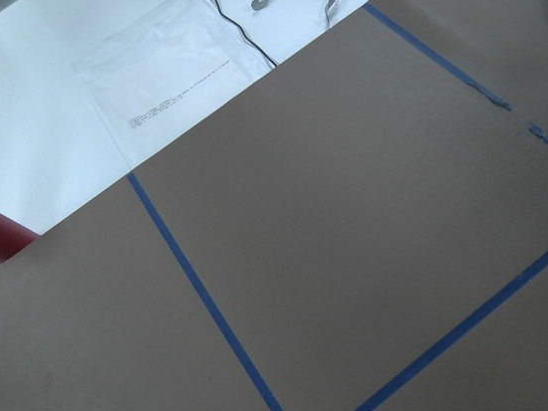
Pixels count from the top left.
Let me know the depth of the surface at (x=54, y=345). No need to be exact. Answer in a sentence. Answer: The camera is 0.53 m from the surface at (x=54, y=345).
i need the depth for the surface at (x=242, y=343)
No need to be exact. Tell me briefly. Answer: Roughly 0.49 m.
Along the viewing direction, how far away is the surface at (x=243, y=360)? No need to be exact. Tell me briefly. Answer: Looks like 0.48 m.
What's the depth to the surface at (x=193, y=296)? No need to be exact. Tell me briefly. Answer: Depth: 0.52 m.
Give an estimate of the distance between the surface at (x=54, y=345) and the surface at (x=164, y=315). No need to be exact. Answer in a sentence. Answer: The distance is about 0.14 m.
